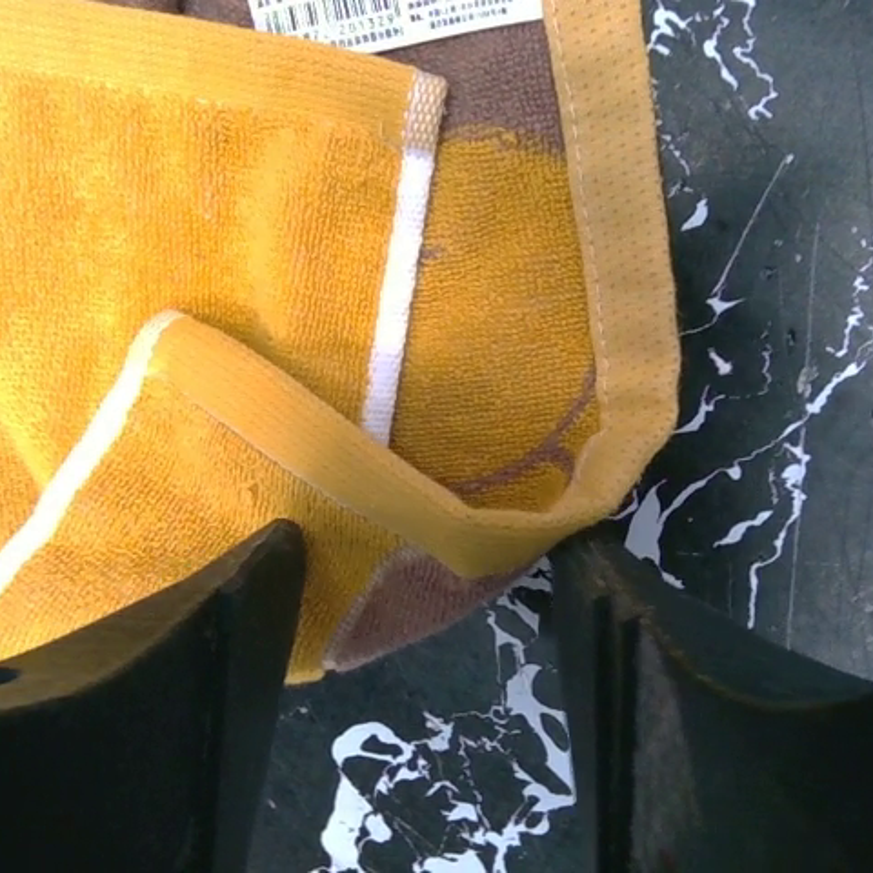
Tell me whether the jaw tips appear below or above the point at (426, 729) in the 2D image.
In the 2D image, the jaw tips are above the point at (426, 729).

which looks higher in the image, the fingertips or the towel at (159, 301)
In the image, the towel at (159, 301) appears higher than the fingertips.

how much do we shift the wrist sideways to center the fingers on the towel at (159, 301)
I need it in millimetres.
Around 54 millimetres to the left.

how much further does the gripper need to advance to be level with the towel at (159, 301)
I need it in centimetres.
The towel at (159, 301) is 4.4 centimetres ahead.

